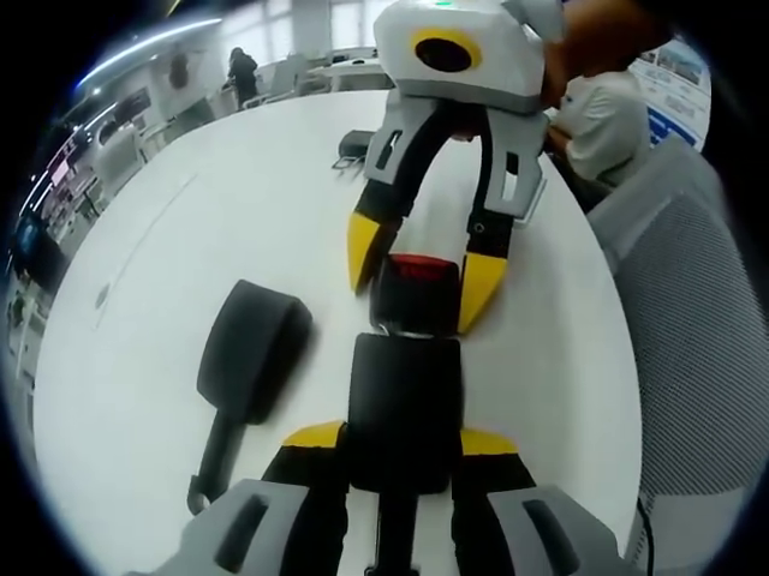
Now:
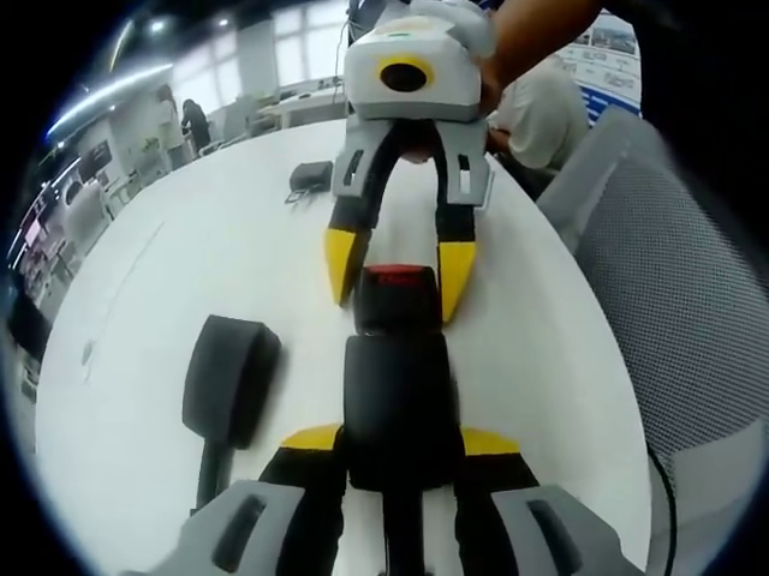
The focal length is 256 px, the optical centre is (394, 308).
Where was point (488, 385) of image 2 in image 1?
[513, 398]
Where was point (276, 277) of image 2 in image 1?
[315, 247]
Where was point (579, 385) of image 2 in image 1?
[594, 413]
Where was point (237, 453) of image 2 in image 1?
[250, 429]
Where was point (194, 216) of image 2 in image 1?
[231, 169]
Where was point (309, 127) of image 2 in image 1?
[360, 94]
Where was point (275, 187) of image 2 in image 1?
[321, 152]
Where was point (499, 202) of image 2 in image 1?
[545, 209]
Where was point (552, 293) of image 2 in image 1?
[587, 315]
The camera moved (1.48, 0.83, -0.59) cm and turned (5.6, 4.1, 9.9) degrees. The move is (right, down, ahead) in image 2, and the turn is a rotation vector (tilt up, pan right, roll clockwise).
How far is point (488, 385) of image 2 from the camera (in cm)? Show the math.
Match in image 1: (513, 398)
Lens distortion: too large to triangulate
Depth by eye ≈ 13.8 cm
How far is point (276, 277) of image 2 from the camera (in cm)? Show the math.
Match in image 1: (315, 247)
Lens distortion: too large to triangulate
Depth by eye ≈ 18.8 cm
